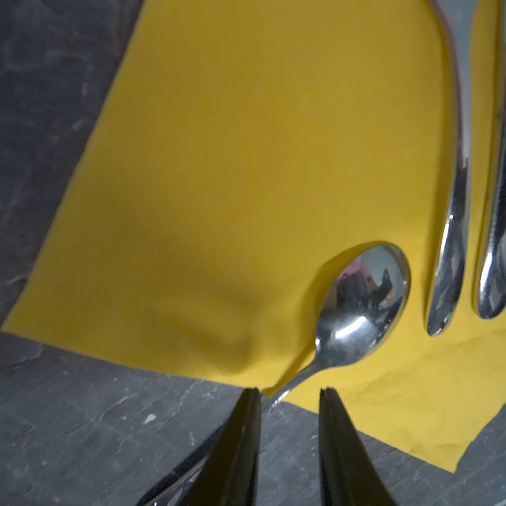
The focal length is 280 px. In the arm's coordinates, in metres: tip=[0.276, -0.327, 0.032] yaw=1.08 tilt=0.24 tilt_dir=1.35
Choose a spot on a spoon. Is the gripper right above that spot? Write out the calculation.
Spoon: pixel (360, 307)
Going straight down, the gripper lands at: (274, 362)
Error right in the image ≈ 0.033 m
Error up in the image ≈ 0.022 m
Image right, in the arm's axes = (cos(yaw), sin(yaw)) = (cos(1.08), sin(1.08)) = (0.471, 0.882)
Image up, in the arm's axes = (-sin(yaw), cos(yaw)) = (-0.882, 0.471)
Move = error right × image right + error up × image up = 0.033 × (0.471, 0.882) + 0.022 × (-0.882, 0.471) = (-0.004, 0.039) m
Target = tip + move = (0.276, -0.327) + (-0.004, 0.039) = (0.272, -0.288) m
Distance to move = √((-0.004)² + 0.039²) = 0.039 m
Lined up (within 0.02 m)? 0.039 ≥ 0.02, so no
